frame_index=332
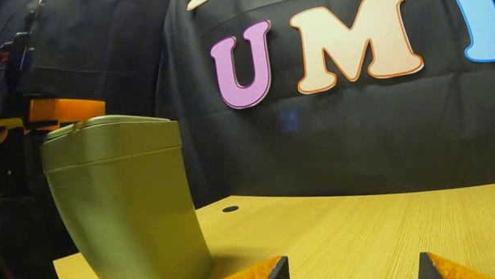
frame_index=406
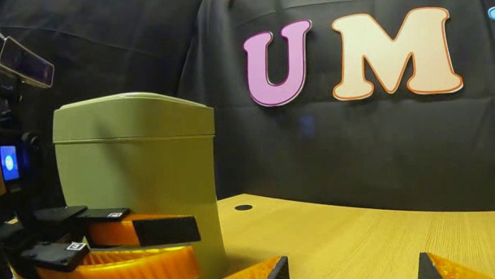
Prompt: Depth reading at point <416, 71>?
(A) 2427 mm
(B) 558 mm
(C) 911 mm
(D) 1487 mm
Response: B

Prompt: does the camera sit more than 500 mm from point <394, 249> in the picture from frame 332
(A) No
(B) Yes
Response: A

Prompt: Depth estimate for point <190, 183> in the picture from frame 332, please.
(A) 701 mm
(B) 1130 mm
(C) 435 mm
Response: B

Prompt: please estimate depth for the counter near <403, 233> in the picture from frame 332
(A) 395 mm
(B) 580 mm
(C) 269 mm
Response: A

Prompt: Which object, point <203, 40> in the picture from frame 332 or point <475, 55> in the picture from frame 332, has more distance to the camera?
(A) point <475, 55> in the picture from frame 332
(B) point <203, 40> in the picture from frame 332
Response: B

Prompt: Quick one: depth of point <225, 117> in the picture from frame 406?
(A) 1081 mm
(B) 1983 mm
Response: A

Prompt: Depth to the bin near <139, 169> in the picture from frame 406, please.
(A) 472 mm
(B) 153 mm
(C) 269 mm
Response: C

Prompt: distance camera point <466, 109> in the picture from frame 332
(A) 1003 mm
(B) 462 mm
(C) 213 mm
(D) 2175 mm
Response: B

